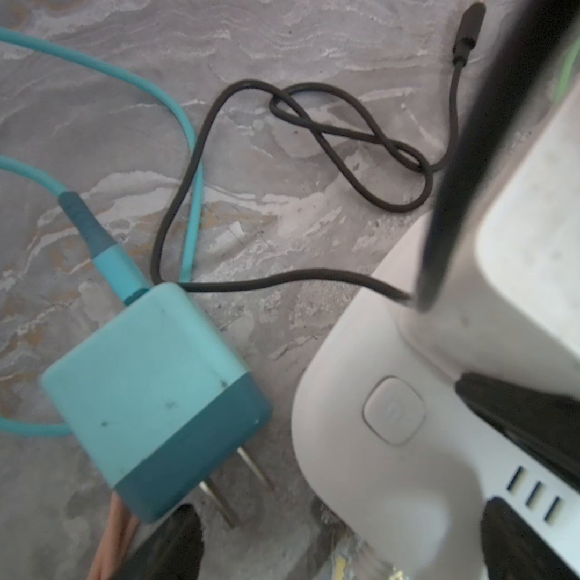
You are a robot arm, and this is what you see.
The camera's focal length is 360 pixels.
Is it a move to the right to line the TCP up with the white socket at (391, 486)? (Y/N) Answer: Y
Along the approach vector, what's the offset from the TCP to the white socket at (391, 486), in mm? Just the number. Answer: 5
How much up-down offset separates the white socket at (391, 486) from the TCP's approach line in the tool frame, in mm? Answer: up 6
